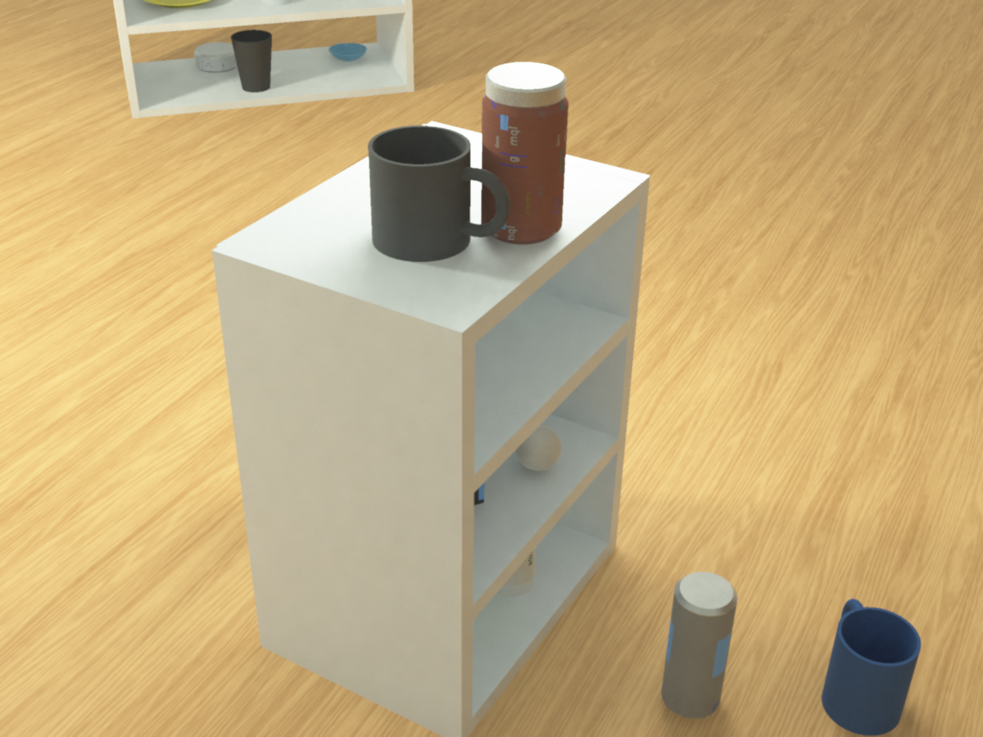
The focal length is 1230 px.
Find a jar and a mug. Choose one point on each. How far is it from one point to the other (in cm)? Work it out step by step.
Jar: pixel (525, 148), depth ≈ 90.1 cm
Mug: pixel (427, 194), depth ≈ 89.5 cm
Gap across the image ≈ 7.9 cm
Depth gap = 90.1 - 89.5 = 0.6 cm
Total distance = √(gap across the image² + depth gap²) = √(7.9² + 0.6²) = 7.9 cm
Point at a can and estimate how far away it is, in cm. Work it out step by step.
Pixel: (698, 644)
Opposite edges: (667, 641), (728, 649)
Span in the image = √((728 - 667)² + (649 - 641)²) = 62 px
Real span ≈ 5.2 cm
Distance from the camera = focal length · real span / span in the image = 1230 · 5.2 / 62 = 103.2 cm
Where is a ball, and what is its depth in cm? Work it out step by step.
Pixel: (540, 449)
Opposite edges: (525, 466), (557, 435)
Span in the image = √((557 - 525)² + (466 - 435)²) = 45 px
Real span ≈ 4.0 cm
Distance from the camera = focal length · real span / span in the image = 1230 · 4.0 / 45 = 109.3 cm
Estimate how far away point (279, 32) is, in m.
2.662
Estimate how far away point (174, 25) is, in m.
2.180
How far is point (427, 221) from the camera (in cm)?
90.6
